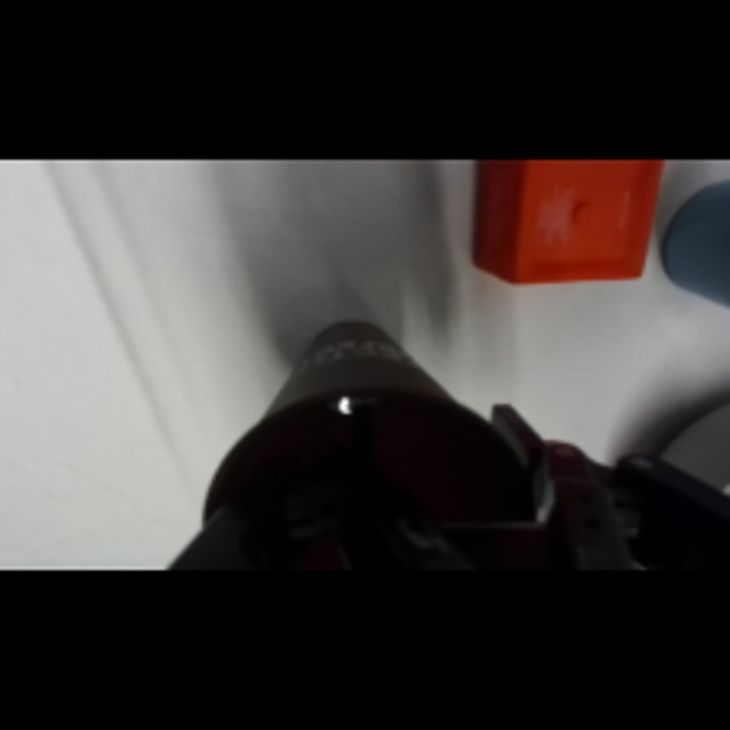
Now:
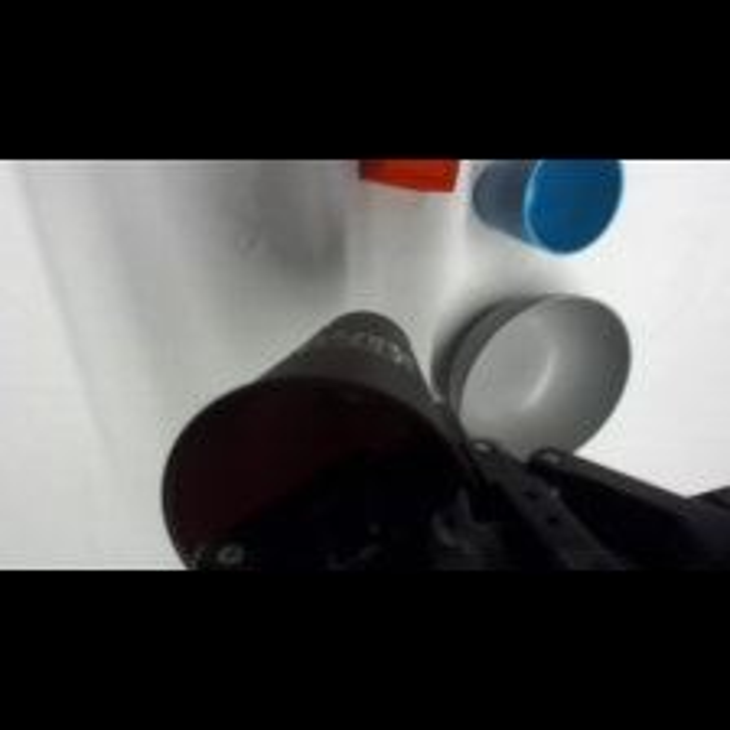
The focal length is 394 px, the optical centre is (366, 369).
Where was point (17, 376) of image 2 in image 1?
[107, 550]
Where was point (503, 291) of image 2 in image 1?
[718, 380]
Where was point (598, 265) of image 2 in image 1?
out of view
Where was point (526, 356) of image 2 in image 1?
out of view
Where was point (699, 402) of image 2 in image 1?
out of view
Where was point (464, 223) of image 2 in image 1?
[643, 295]
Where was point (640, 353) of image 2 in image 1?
out of view
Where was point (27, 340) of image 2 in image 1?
[110, 515]
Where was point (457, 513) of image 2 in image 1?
on the gripper
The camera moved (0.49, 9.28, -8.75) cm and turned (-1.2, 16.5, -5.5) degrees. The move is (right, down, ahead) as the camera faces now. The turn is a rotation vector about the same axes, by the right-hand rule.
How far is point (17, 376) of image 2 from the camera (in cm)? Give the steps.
Match in image 1: (107, 550)
Lens distortion: small
Without the rotation = (107, 550) rotated by (1.2, -16.5, 5.5) degrees = (-119, 553)
Disparity in y = 553 - 376 = 177 px
Pixels from centre = 553 - 369 = 184 px
Depth = (focal length · move down - pixels from centre · move ahead) / disparity = (394 · 9.28 - 184 · (-8.75)) / 177 = (3656.32 - (-1610)) / 177 = 5266.32 / 177 = 29.8 cm
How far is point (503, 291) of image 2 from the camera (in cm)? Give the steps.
Match in image 1: (718, 380)
Lens distortion: small
Without the rotation = (718, 380) rotated by (1.2, -16.5, 5.5) degrees = (550, 393)
Disparity in y = 393 - 291 = 102 px
Pixels from centre = 393 - 369 = 24 px
Depth = (focal length · move down - pixels from centre · move ahead) / disparity = (394 · 9.28 - 24 · (-8.75)) / 102 = (3656.32 - (-210)) / 102 = 3866.32 / 102 = 37.9 cm
